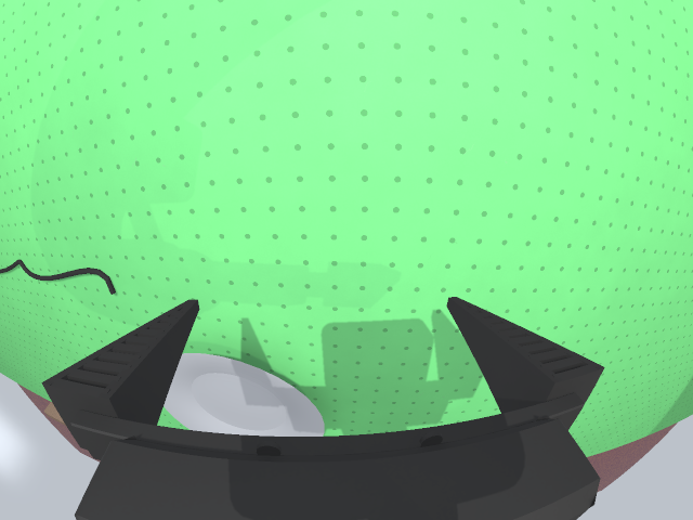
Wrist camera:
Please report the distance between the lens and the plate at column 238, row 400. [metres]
The plate at column 238, row 400 sits about 0.239 m away.
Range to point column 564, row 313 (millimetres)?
Around 183 mm.
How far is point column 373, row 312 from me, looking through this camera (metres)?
That's 0.188 m.
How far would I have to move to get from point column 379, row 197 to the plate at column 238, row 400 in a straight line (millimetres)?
About 201 mm.
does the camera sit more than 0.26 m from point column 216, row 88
no
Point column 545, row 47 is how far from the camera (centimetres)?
Point column 545, row 47 sits about 10.8 cm away.
